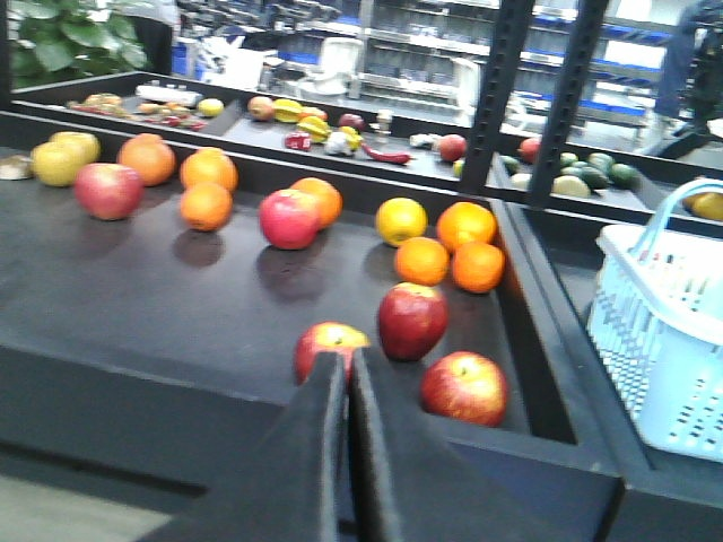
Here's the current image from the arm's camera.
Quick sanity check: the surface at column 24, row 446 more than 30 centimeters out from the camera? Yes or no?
Yes.

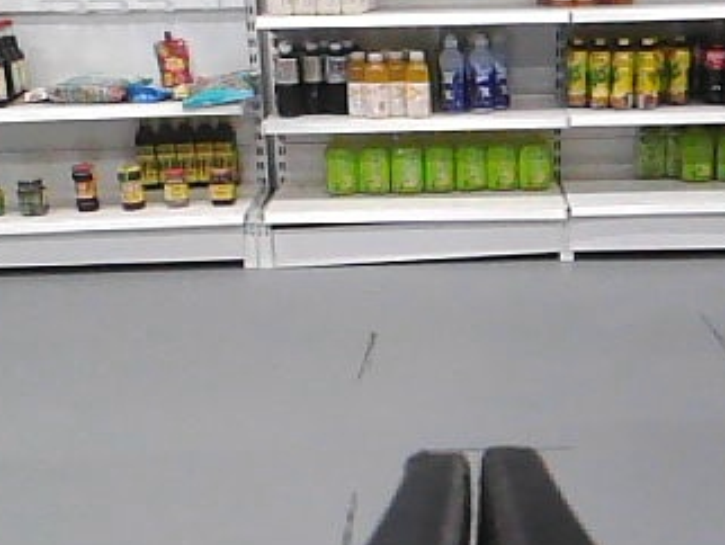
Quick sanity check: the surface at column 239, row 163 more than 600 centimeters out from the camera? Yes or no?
No.

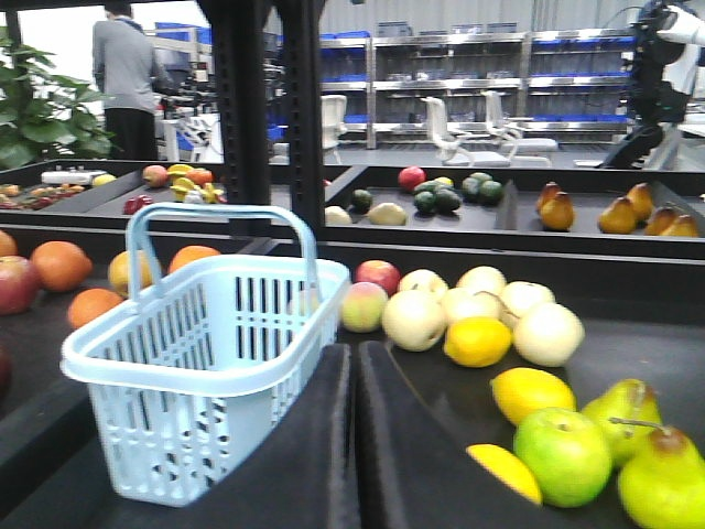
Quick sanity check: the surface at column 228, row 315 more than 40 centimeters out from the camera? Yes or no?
Yes.

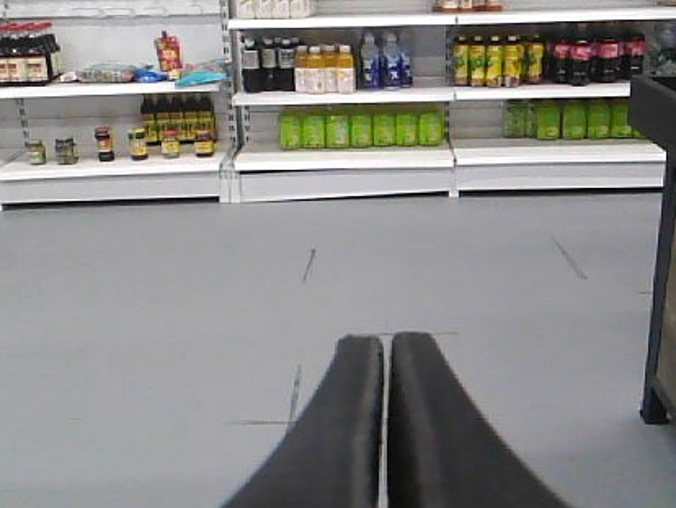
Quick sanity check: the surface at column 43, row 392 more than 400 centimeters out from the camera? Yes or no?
No.

